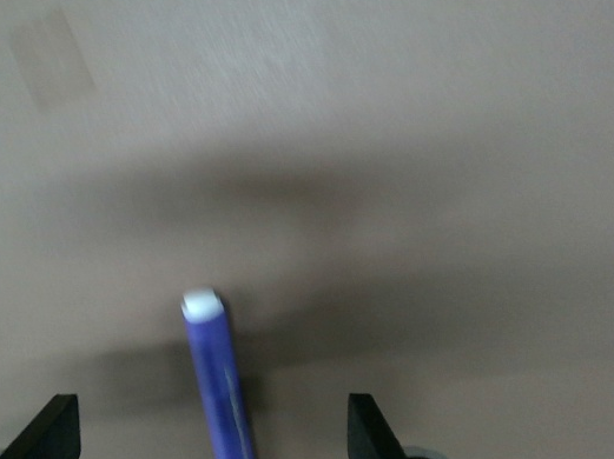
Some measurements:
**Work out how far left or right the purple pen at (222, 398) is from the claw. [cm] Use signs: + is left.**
-0.2

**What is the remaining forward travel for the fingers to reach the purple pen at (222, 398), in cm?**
1.3

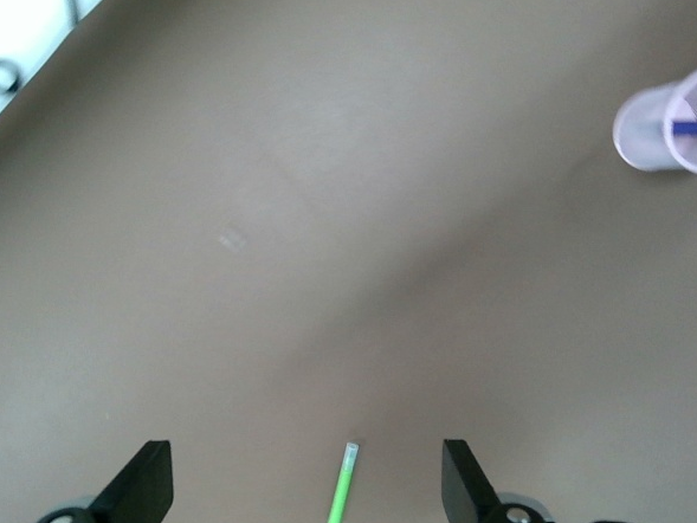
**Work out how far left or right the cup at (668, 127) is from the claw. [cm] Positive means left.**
-31.2

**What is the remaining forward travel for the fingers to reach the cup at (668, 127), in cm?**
26.8

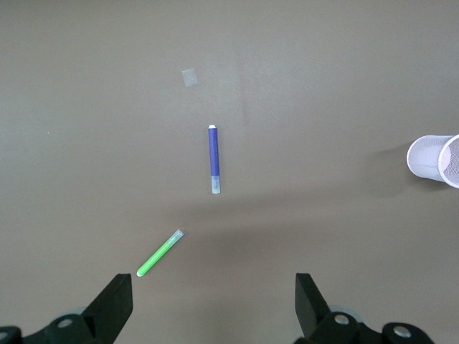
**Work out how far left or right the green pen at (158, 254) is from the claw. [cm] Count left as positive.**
14.0

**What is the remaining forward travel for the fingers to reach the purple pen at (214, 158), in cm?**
38.0

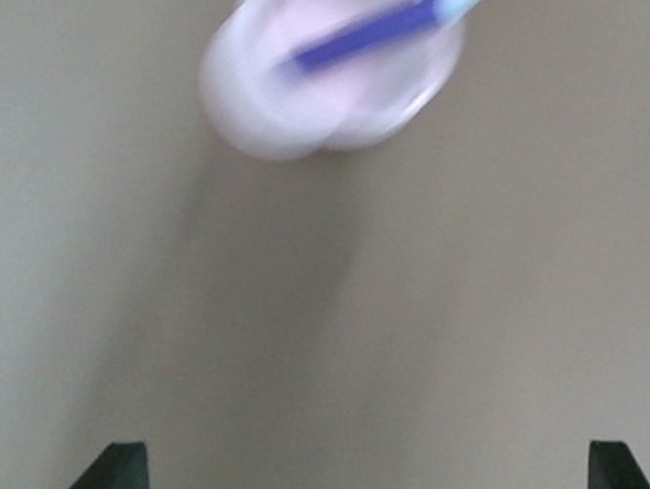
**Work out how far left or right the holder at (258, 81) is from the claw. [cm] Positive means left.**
6.5

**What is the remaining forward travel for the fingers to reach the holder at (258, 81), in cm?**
19.6

